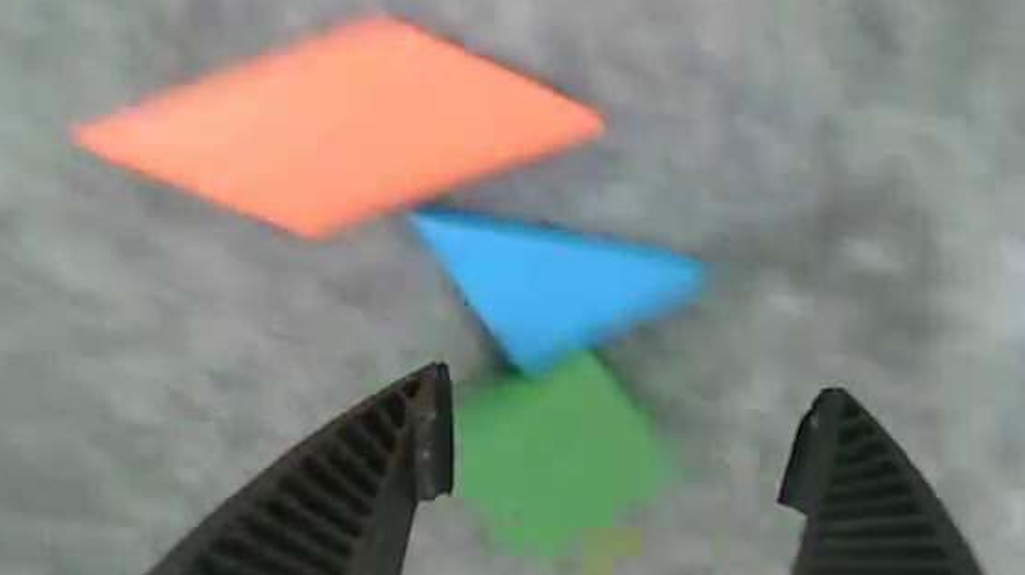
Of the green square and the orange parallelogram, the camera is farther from the green square.
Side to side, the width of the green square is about 3.5cm.
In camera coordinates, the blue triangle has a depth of 14.4cm.
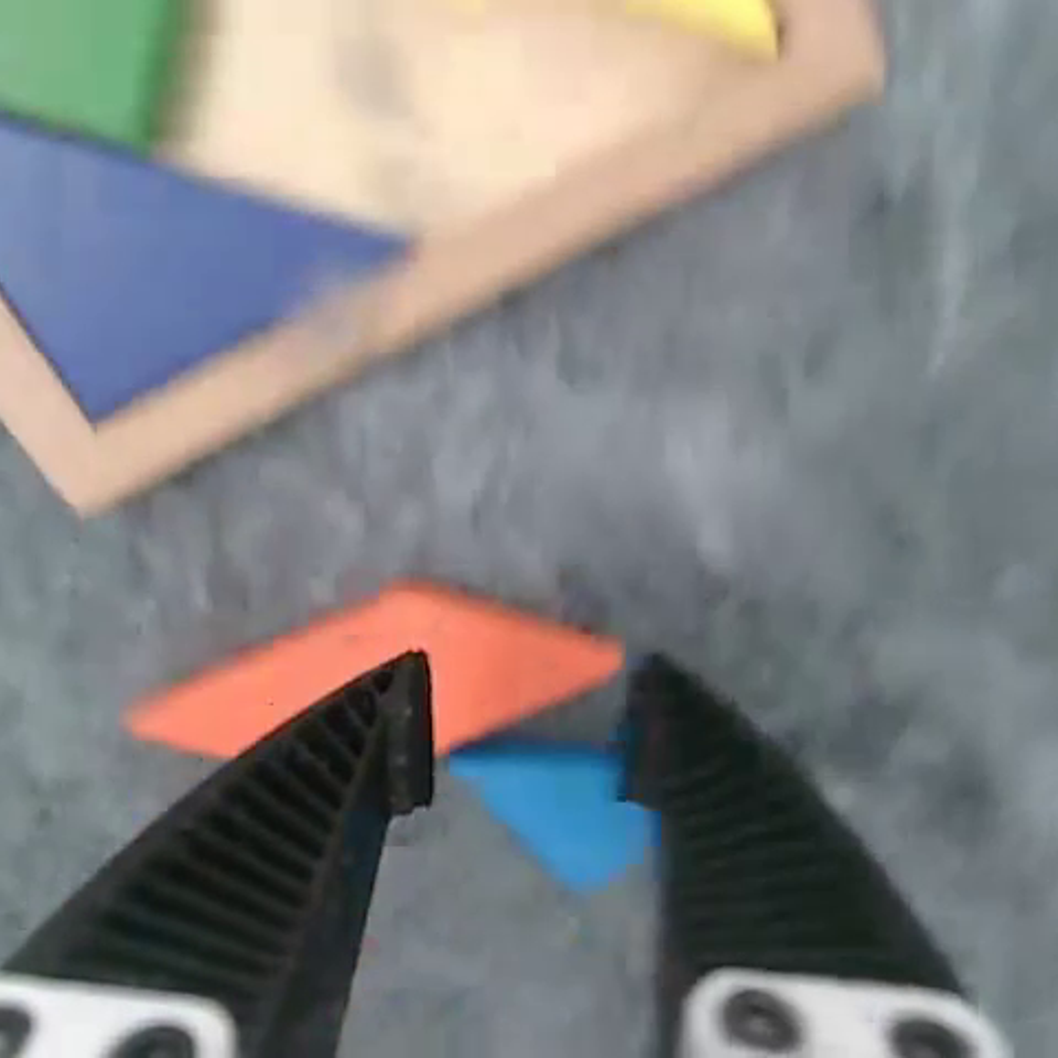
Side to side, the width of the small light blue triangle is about 2.2cm.
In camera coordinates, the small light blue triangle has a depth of 16.8cm.
